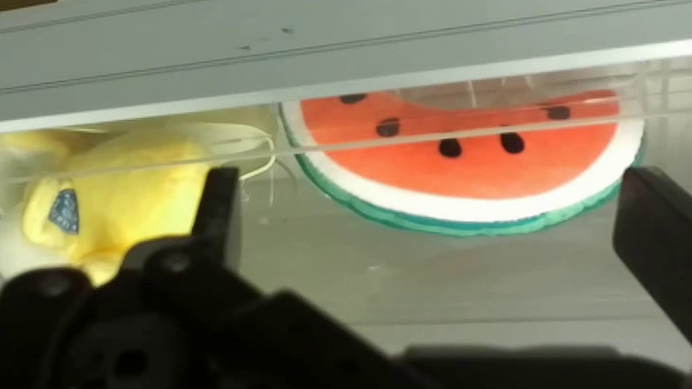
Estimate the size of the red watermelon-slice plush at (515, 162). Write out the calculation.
Physical size: about 12.0 cm
Edge pixels: (300, 165), (633, 161)
Size in the image = sqrt((633 - 300)^2 + (165 - 161)^2) = 333 px
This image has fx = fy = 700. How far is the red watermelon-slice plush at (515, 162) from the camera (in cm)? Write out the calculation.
Distance = focal length * physical size / size in the image = 700 * 12.0 / 333 = 25.2 cm
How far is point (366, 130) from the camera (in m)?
0.255
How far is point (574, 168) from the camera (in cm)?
25.1
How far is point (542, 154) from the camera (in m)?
0.252
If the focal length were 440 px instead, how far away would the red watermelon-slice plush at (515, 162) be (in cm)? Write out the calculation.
Distance = focal length * physical size / size in the image = 440 * 12.0 / 333 = 15.9 cm
